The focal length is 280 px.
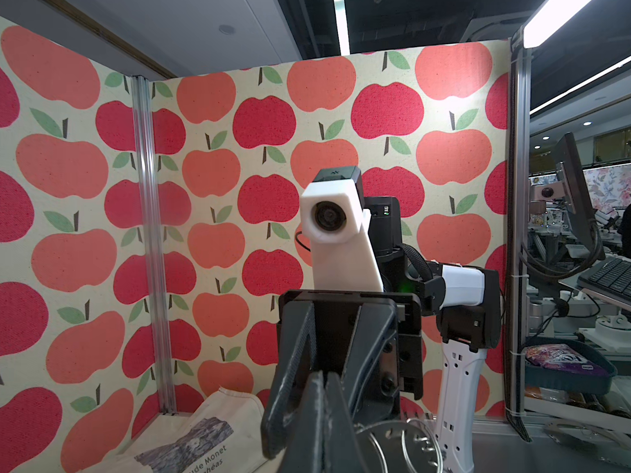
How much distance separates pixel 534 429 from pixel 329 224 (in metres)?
0.915

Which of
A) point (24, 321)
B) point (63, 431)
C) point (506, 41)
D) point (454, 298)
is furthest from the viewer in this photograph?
point (506, 41)

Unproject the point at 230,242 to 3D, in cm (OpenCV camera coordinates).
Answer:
(-25.7, 1.7, 83.9)

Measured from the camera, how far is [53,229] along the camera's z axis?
2.041ft

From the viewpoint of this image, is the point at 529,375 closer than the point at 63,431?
No

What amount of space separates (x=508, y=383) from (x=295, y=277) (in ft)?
2.087

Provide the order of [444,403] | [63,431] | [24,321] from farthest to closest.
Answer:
[63,431] > [24,321] > [444,403]

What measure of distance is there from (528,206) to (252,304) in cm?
79.0

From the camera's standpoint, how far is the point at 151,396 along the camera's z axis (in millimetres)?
871

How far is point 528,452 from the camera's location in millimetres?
653

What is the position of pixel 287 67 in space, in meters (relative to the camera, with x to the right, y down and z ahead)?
(-0.078, -0.440, 0.754)

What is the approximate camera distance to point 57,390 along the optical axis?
0.621m

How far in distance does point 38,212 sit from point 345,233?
74.0cm

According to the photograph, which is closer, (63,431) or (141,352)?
(63,431)

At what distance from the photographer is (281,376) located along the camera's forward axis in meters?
0.136

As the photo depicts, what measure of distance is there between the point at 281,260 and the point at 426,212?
42.7 centimetres

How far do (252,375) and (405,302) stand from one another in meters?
0.812

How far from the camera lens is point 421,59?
699mm

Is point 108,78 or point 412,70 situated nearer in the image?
point 412,70

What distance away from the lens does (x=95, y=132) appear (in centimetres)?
71.6

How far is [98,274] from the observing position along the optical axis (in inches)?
28.17

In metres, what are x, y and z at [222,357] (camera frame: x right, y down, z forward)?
(-0.290, 0.353, 0.881)

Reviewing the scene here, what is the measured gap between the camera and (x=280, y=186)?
0.793 meters
